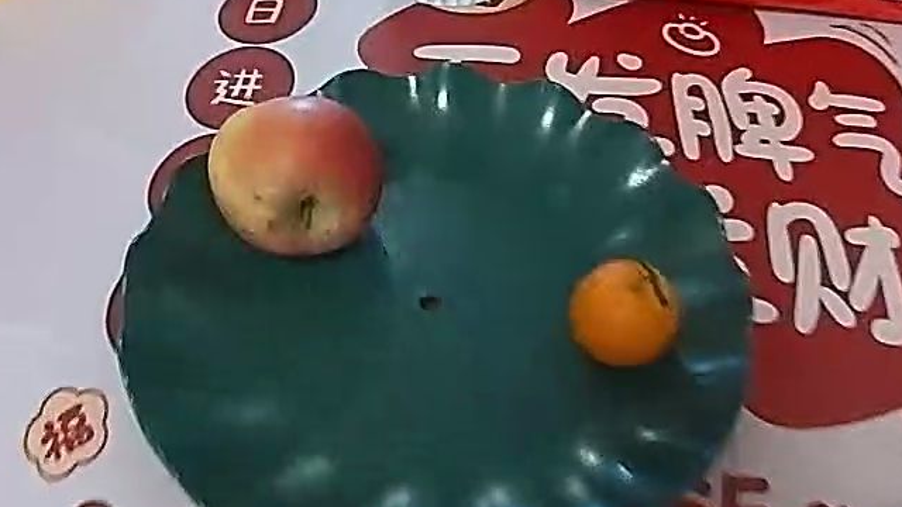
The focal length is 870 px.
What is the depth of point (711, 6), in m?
0.480
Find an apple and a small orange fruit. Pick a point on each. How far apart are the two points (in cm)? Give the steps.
Apple: at (296, 168), depth ≈ 31.0 cm
Small orange fruit: at (625, 313), depth ≈ 30.7 cm
Offset across the image ≈ 13.0 cm
Depth offset = 31.0 - 30.7 = 0.3 cm
Straight-line distance = √(offset across the image² + depth offset²) = √(13.0² + 0.3²) = 13.0 cm
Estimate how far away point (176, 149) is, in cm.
39.6
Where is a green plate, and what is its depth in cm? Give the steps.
Position in the image: (389, 409)
Edge pixels: (126, 306), (747, 350)
Apparent span = √((747 - 126)² + (350 - 306)²) = 623 px
Actual span ≈ 23.5 cm
Distance from the camera = focal length · actual span / apparent span = 870 · 23.5 / 623 = 32.8 cm
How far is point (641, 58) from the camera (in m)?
0.447
